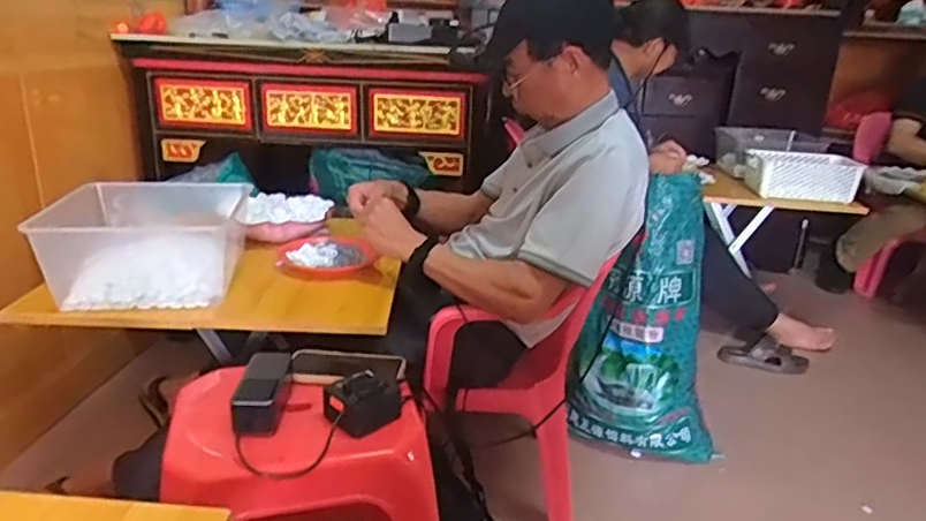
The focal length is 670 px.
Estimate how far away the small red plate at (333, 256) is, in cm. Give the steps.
Opposite edges: (278, 252), (378, 259)
True size: about 20.1 cm
Size in pixels = sqrt((378 - 278)^2 + (259 - 252)^2) = 100 px
Distance from the camera = focal length * true size / size in pixels = 670 * 20.1 / 100 = 134.7 cm
